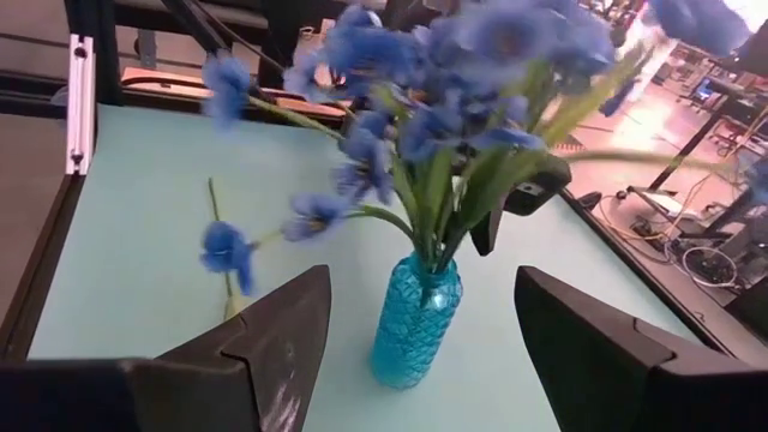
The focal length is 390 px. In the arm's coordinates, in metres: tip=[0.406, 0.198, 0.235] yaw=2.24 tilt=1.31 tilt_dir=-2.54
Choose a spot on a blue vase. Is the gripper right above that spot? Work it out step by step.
Blue vase: at (413, 318)
Going straight down, the gripper lands: below the image
Offset right in the image ≈ 0.043 m
Offset up in the image ≈ 0.106 m
Image right, in the arm's axes = (cos(yaw), sin(yaw)) = (cos(2.24), sin(2.24)) = (-0.620, 0.784)
Image up, in the arm's axes = (-sin(yaw), cos(yaw)) = (-0.784, -0.620)
Move = offset right * image right + offset up * image up = 0.043 * (-0.620, 0.784) + 0.106 * (-0.784, -0.620) = (-0.110, -0.032) m
New position = tip + move = (0.406, 0.198) + (-0.110, -0.032) = (0.296, 0.166) m
Length of the move = sqrt((-0.110)^2 + (-0.032)^2) = 0.115 m
Lined up (within 0.02 m)? 0.115 >= 0.02, so no
